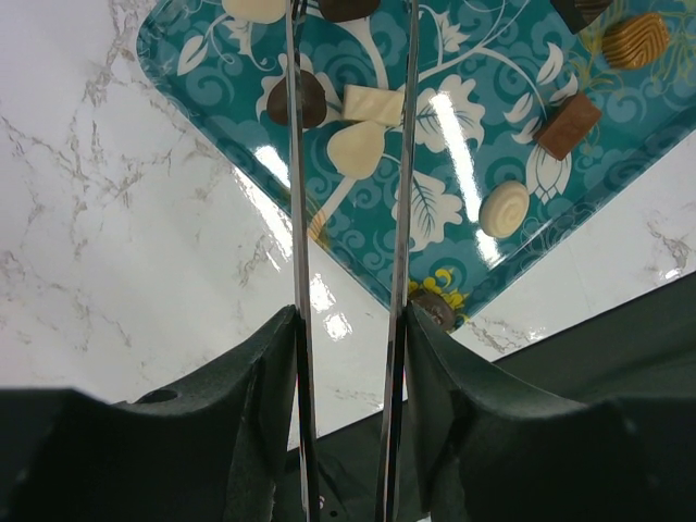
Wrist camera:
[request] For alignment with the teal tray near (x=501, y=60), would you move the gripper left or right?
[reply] Right
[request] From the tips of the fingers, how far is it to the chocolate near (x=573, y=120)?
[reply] 7.7 inches
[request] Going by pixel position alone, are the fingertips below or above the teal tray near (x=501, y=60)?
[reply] Below
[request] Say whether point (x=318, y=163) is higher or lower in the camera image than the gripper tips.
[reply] Higher
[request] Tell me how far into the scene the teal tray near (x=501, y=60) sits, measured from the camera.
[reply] 9.9 inches
